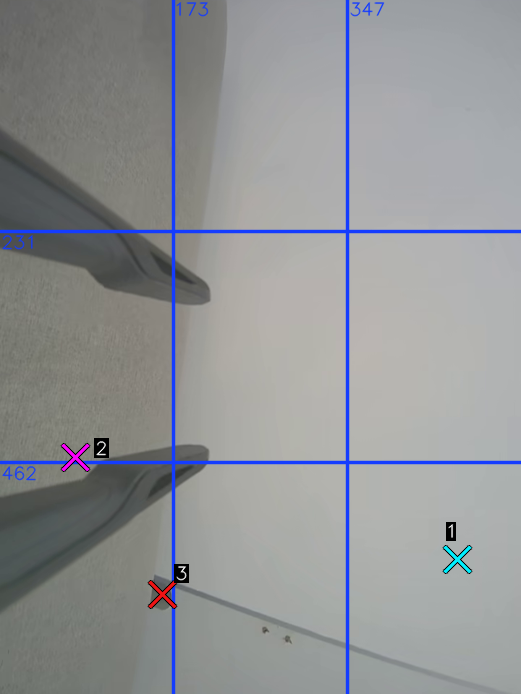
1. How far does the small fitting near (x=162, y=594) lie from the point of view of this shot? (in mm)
604 millimeters
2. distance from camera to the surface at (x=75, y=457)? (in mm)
292 millimeters
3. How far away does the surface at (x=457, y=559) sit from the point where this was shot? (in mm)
419 millimeters
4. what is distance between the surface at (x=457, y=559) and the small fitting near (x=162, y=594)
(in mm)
492 millimeters
